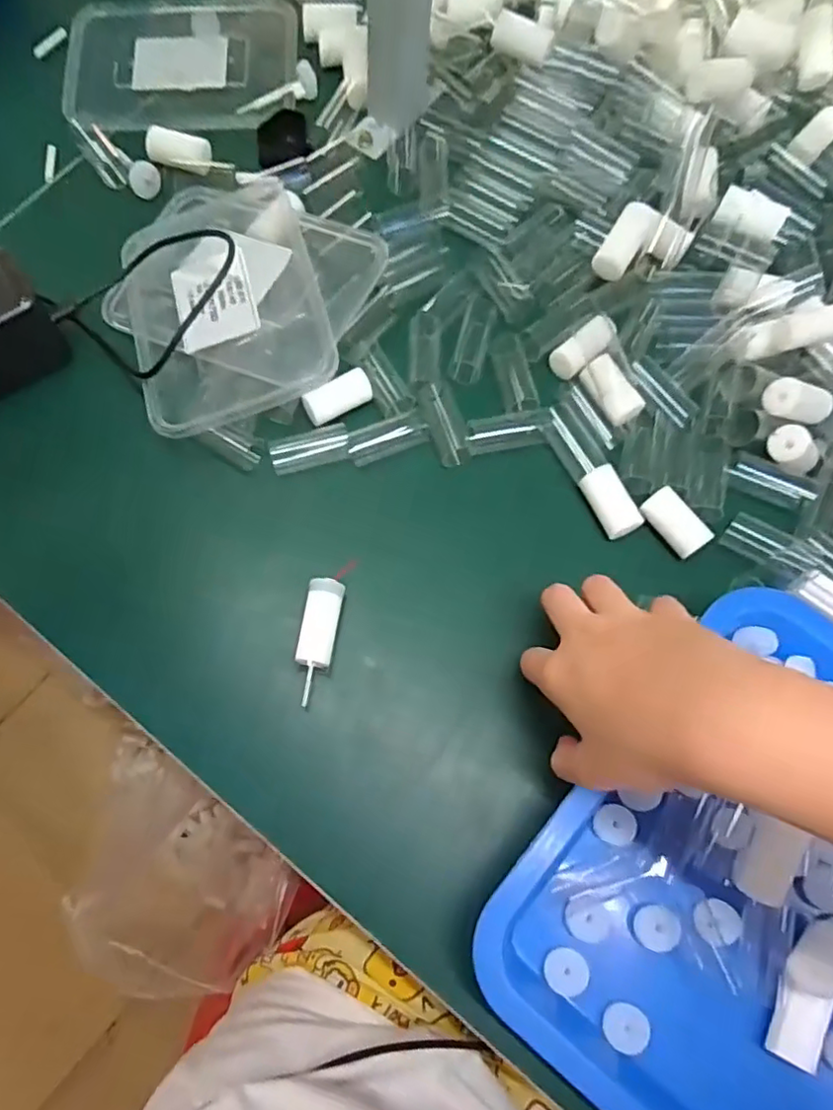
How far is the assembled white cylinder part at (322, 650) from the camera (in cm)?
34.3
